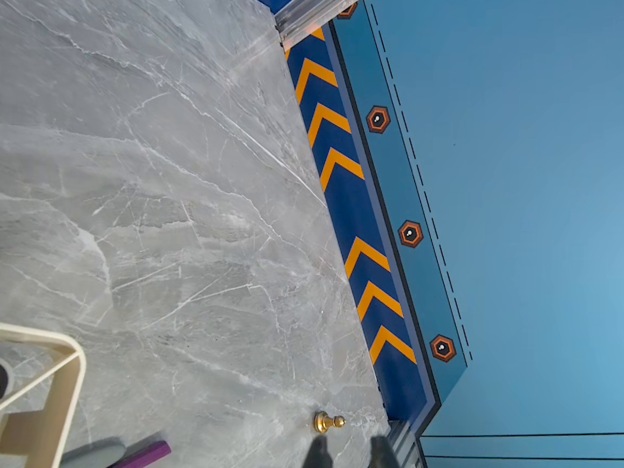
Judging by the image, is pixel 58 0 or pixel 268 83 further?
pixel 268 83

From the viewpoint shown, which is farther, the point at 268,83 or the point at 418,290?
the point at 418,290

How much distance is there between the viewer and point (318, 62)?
0.701m

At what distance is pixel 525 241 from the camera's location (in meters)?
0.525

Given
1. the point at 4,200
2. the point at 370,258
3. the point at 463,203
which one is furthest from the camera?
the point at 370,258

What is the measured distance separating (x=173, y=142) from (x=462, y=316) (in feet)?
1.620

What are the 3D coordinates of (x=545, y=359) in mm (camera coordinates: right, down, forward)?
(365, 184, 522)

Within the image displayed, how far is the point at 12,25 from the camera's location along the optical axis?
32.3 centimetres

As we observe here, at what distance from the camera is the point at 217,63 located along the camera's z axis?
1.654ft

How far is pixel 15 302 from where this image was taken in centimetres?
27.4

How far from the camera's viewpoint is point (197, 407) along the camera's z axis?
35.3 centimetres

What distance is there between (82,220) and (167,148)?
0.118 m

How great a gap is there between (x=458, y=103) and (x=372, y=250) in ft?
0.907

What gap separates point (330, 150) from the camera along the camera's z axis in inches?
27.73

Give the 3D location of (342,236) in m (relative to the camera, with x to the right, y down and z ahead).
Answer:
(0.062, 0.006, 0.708)

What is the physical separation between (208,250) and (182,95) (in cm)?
17.1

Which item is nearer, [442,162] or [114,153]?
[114,153]

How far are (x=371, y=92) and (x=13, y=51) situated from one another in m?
0.481

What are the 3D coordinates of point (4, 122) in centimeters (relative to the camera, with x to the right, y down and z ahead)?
(-22.4, -7.6, 30.0)

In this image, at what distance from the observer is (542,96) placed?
0.497m

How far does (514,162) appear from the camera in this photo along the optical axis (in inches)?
20.68

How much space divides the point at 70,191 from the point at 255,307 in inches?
8.30

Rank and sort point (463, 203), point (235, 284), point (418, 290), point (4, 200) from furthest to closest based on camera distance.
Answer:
point (418, 290), point (463, 203), point (235, 284), point (4, 200)
